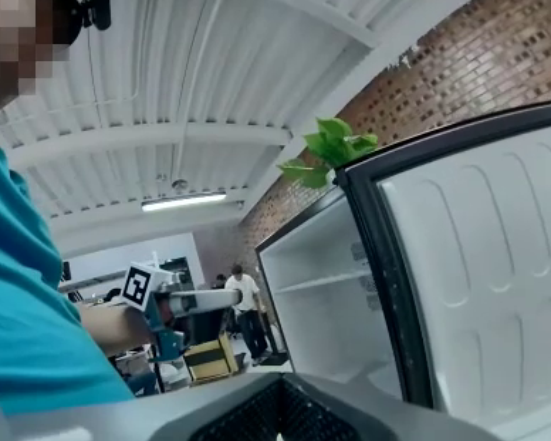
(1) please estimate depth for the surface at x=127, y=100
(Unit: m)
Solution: Around 1.797 m.
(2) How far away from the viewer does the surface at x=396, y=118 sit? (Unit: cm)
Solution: Around 150.3 cm.
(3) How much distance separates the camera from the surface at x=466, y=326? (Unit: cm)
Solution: Around 16.5 cm.
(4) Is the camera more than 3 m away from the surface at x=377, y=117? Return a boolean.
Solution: False
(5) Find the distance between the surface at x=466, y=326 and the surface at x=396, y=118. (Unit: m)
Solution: Around 1.770 m.
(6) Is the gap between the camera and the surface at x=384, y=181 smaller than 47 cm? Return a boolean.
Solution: True
